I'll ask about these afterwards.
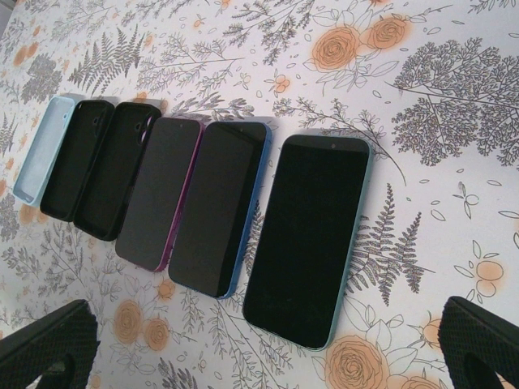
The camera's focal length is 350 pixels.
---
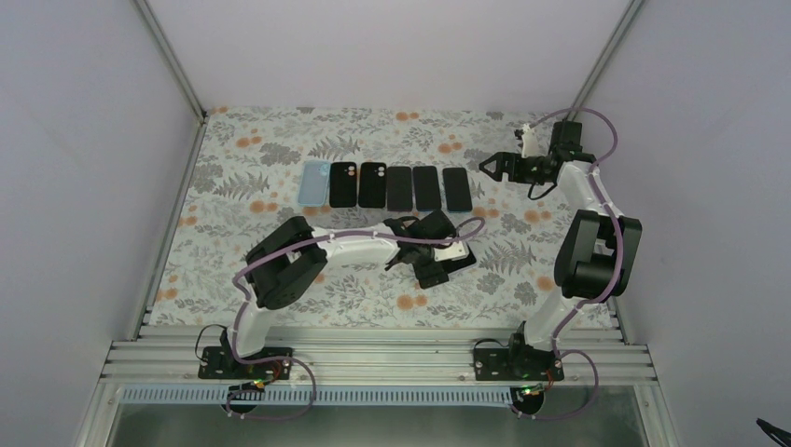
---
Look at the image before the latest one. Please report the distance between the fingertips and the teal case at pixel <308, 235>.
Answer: 15.2 cm
